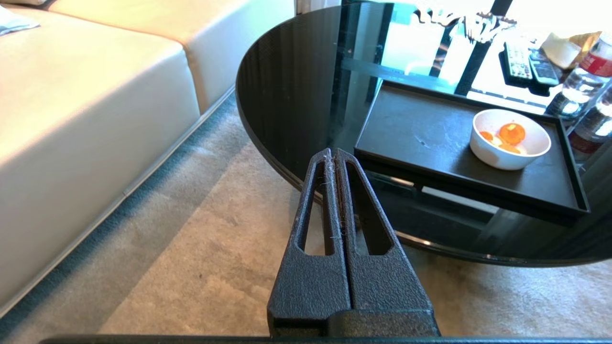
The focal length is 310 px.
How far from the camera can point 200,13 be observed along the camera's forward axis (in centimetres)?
99.9

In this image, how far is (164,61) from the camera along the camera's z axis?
83.8 cm

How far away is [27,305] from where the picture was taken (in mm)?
777

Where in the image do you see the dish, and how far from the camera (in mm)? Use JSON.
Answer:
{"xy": [509, 139], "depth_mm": 547}

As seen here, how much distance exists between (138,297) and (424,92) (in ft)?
2.784

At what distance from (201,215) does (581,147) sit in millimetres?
942

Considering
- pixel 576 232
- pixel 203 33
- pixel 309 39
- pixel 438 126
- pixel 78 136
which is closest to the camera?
pixel 576 232

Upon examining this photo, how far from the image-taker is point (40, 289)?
802 millimetres

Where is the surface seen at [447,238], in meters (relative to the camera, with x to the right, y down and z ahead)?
(0.196, 0.083, 0.429)

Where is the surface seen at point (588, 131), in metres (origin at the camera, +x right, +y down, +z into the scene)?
(0.557, -0.095, 0.607)

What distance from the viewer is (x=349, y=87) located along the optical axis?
68.7cm

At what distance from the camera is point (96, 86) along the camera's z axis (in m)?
0.693

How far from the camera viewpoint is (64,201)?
26.61 inches

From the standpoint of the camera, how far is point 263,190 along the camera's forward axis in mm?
1043

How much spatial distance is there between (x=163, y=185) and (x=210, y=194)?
6.61 inches

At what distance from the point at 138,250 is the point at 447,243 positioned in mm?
820

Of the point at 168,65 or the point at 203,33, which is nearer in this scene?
the point at 168,65

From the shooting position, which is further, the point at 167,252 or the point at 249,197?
the point at 249,197
